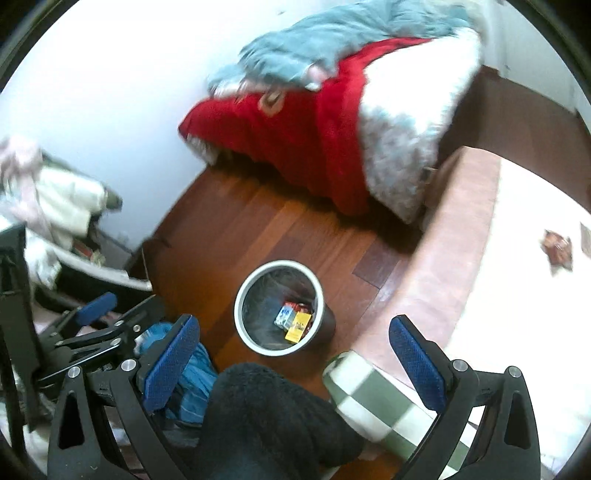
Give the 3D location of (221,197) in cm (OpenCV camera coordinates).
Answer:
(-45.9, -34.0, 138.2)

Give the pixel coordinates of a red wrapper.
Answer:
(558,246)

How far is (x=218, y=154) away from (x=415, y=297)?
165.2 cm

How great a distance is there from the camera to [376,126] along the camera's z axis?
47.5cm

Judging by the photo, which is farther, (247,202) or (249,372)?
(247,202)

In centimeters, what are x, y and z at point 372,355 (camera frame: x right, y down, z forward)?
(10.5, 14.0, 27.0)

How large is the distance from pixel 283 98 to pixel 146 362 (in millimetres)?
804

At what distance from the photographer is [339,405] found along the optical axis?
0.26 m

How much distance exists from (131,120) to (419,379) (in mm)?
1694

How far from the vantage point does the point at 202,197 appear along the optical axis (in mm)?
1498

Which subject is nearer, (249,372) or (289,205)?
(249,372)

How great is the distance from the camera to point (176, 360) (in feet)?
0.26

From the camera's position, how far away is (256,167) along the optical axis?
1.38 meters

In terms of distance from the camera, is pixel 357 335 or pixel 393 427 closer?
pixel 393 427

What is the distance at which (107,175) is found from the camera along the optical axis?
1.06 m

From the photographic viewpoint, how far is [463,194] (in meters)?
0.31

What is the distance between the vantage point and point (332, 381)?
0.916 feet

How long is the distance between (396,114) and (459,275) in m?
0.38
